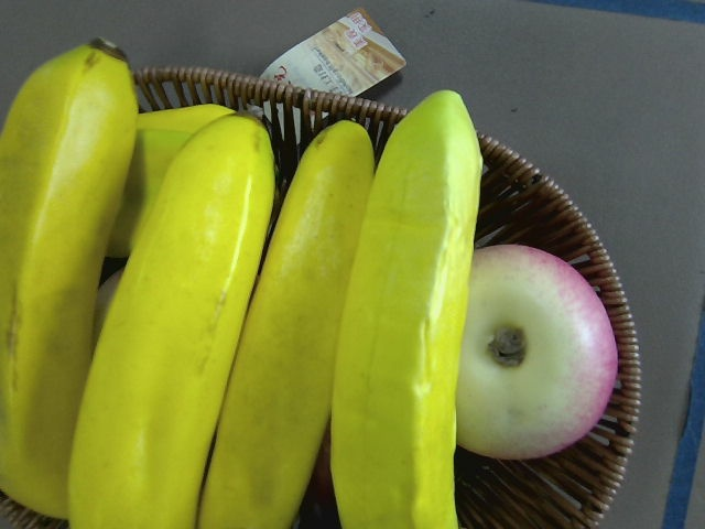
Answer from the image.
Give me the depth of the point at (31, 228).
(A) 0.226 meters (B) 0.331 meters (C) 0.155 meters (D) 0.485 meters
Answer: C
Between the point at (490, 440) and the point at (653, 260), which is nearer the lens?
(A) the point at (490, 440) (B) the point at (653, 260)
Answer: A
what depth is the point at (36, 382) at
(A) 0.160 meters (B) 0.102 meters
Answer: A
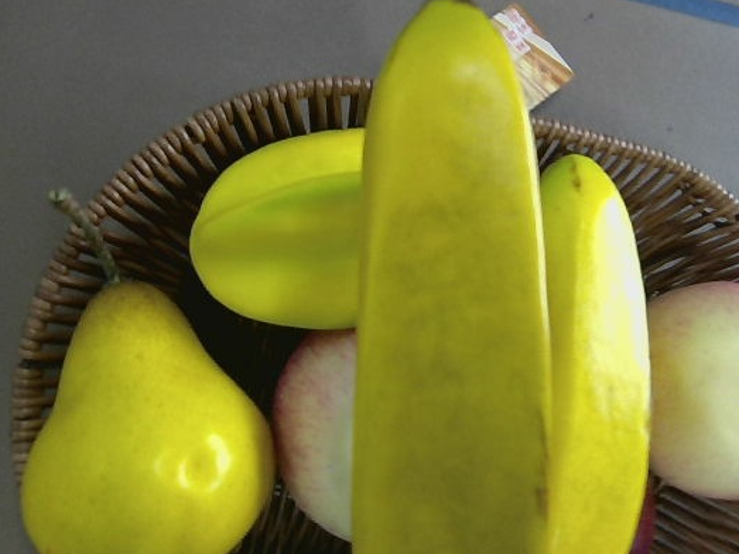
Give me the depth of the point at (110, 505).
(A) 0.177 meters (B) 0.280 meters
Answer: A
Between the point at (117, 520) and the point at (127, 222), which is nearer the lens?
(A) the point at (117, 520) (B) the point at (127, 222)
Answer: A
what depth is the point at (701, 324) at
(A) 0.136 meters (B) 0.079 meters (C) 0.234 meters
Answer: C
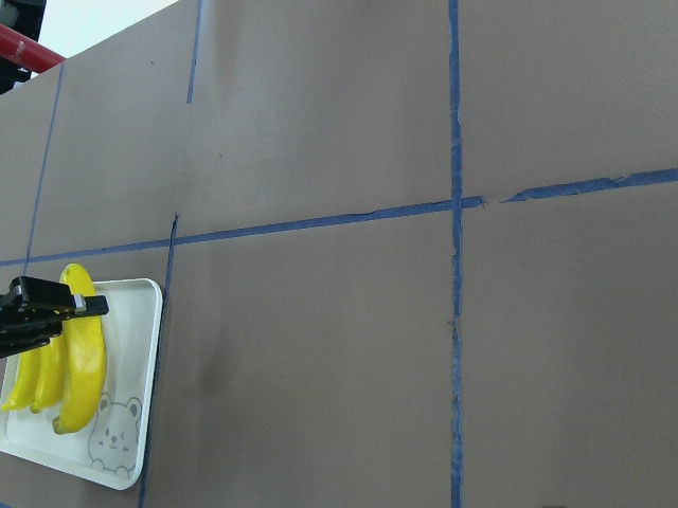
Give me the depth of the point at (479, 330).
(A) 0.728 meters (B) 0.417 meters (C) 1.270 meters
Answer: B
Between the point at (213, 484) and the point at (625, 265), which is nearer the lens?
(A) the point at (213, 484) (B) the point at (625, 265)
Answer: B
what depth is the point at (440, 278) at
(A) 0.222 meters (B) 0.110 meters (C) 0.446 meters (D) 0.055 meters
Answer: C
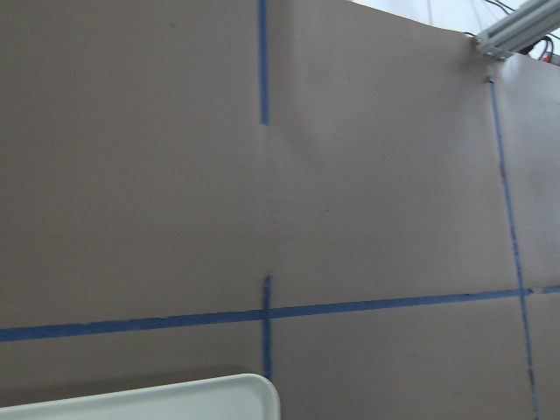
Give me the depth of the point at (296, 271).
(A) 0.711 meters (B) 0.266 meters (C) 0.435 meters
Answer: C
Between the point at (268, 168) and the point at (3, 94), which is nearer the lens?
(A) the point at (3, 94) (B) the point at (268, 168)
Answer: A
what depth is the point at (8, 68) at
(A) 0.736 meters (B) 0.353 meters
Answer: B
